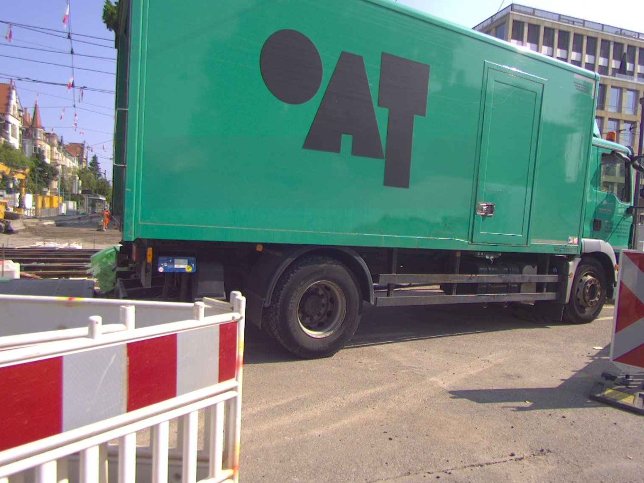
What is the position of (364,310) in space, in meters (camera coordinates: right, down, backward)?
(0.65, 1.03, -6.56)

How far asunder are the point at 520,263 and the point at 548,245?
441 millimetres

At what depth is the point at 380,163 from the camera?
4460mm

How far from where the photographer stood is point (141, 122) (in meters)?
3.34

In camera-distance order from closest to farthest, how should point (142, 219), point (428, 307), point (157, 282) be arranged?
1. point (142, 219)
2. point (157, 282)
3. point (428, 307)

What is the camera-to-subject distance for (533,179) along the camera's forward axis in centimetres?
577

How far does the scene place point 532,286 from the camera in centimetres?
628

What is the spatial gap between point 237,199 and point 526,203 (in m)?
3.97

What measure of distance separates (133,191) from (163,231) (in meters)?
0.41

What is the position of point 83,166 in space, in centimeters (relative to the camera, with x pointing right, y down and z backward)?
(-3380, -1020, -5721)

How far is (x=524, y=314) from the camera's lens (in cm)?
663

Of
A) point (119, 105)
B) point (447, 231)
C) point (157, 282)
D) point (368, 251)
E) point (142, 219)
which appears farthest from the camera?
point (368, 251)

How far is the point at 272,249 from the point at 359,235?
0.98 metres

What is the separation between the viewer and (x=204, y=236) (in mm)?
3639

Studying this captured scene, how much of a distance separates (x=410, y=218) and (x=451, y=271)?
97 cm

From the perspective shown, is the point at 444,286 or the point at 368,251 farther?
the point at 444,286

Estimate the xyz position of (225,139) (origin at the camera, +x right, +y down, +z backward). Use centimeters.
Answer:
(-87, -88, -368)

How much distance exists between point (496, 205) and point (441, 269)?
119 cm

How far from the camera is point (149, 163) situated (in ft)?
11.1

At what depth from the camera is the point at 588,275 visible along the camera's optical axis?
434cm

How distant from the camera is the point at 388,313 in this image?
654 cm

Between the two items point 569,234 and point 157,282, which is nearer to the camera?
point 157,282
